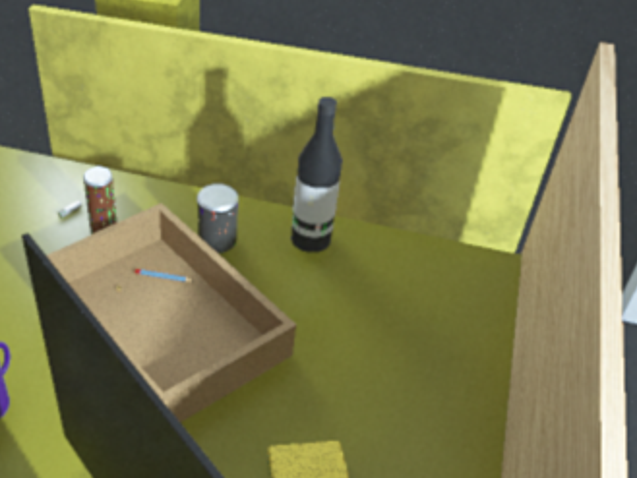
foreground pick, the can at pixel (99, 198) vs the sponge at pixel (306, 469):
the sponge
3D distance between the bottle at pixel (318, 184) and the sponge at pixel (306, 469):
0.51 metres
sensor-to-bottle at pixel (318, 184) distance:
1.44 metres
camera depth of the point at (202, 376):
1.21 metres
